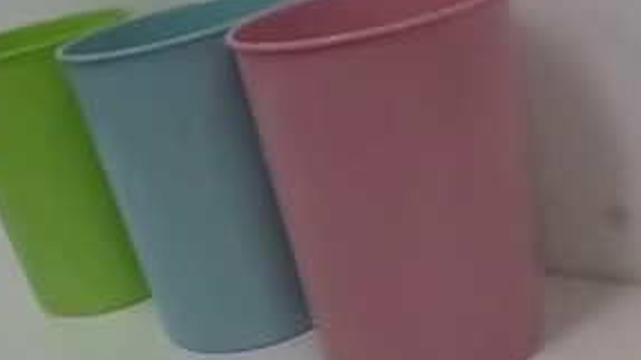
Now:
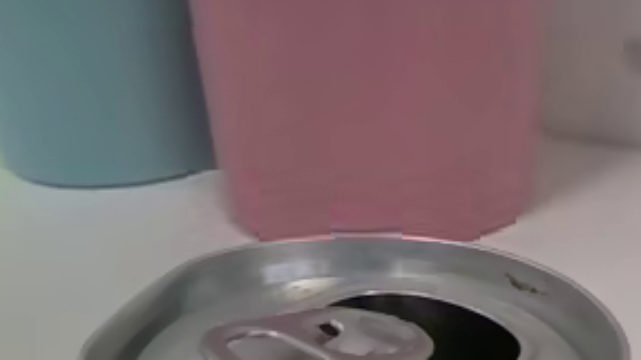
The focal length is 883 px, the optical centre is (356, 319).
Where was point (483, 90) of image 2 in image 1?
[490, 283]
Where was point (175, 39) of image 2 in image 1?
[280, 248]
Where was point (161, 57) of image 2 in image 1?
[272, 261]
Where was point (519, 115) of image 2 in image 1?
[520, 289]
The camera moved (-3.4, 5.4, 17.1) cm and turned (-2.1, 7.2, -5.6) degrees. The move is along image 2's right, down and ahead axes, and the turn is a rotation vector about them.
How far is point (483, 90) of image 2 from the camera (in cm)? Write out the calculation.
In image 1: (490, 283)
Lens distortion: small
Without the rotation = (490, 283) rotated by (2.1, -7.2, 5.6) degrees = (383, 259)
Shift in y = 259 - 90 = 169 px
Pixels from centre = 259 - 319 = -60 px
Depth = (focal length × move down - pixels from centre × move ahead) / shift = (883 × 5.4 - (-60) × 17.1) / 169 = (4768.2 - (-1026)) / 169 = 5794.2 / 169 = 34.3 cm
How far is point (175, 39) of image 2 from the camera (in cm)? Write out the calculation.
In image 1: (280, 248)
Lens distortion: small
Without the rotation = (280, 248) rotated by (2.1, -7.2, 5.6) degrees = (175, 201)
Shift in y = 201 - 39 = 162 px
Pixels from centre = 201 - 319 = -118 px
Depth = (focal length × move down - pixels from centre × move ahead) / shift = (883 × 5.4 - (-118) × 17.1) / 162 = (4768.2 - (-2017.8)) / 162 = 6786 / 162 = 41.9 cm
